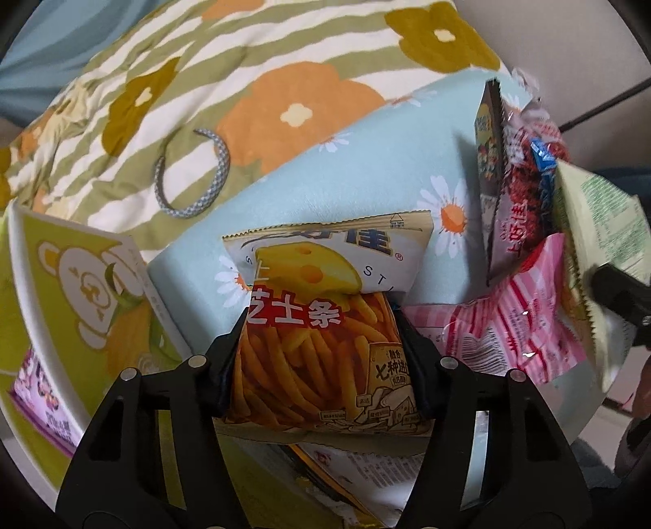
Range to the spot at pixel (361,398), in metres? roughly 0.069 m
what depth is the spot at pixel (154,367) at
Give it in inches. roughly 4.6 in
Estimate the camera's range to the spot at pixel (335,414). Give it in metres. roughly 0.067 m
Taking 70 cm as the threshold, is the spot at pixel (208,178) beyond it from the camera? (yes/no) no
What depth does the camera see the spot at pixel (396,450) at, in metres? roughly 0.071 m
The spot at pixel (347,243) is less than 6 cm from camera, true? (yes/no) no
